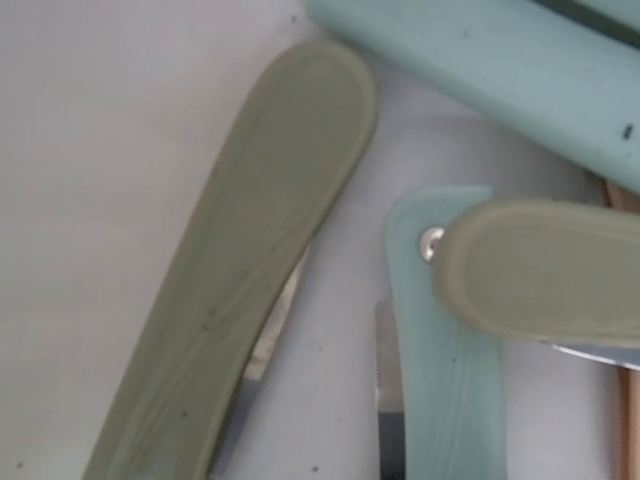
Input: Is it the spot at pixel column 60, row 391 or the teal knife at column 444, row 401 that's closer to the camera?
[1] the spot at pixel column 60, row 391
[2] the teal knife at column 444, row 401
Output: 2
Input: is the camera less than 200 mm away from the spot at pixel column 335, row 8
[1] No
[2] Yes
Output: 2
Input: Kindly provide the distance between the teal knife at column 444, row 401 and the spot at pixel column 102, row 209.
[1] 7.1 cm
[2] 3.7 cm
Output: 1
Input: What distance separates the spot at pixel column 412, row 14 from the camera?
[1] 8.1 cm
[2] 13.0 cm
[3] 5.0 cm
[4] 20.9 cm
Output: 1
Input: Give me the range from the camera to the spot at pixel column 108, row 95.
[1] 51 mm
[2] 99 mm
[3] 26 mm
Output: 2
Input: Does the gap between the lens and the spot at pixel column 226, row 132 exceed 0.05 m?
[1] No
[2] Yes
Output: 2
